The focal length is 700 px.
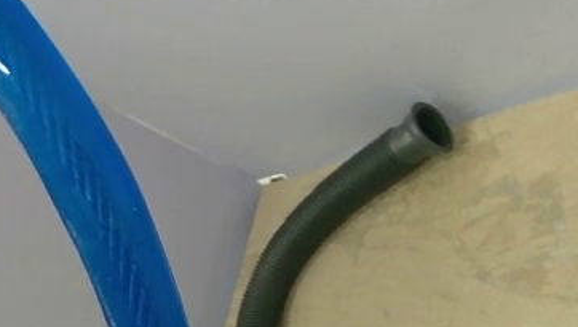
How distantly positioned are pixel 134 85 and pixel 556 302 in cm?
50.7

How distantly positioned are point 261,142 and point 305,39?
234 mm

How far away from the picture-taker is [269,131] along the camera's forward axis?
830mm

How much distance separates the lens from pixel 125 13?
67.7cm

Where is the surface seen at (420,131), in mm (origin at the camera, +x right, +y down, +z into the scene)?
(116, -27, 656)

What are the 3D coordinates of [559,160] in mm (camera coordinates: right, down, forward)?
(209, 0, 580)

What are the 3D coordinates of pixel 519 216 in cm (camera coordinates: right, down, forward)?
(18.2, 4.4, 58.3)

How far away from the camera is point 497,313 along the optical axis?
556 millimetres

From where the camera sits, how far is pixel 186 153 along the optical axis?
923 millimetres

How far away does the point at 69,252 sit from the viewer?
796 millimetres

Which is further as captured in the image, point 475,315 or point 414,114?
point 414,114

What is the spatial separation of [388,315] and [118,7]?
0.386 m

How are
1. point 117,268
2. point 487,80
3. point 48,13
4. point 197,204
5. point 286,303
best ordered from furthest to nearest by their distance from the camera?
point 197,204
point 286,303
point 48,13
point 487,80
point 117,268

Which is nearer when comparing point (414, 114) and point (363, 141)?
point (414, 114)

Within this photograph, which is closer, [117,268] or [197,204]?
[117,268]

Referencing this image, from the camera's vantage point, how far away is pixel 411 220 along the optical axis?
683 millimetres

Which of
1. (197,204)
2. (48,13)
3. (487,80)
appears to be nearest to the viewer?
(487,80)

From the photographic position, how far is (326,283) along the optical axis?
2.431 feet

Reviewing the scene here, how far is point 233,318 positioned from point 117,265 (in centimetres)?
78.8

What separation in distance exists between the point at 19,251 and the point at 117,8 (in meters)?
0.300

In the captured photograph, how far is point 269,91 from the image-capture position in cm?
74.9

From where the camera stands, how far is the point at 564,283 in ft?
1.715

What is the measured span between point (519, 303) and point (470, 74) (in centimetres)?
20.4
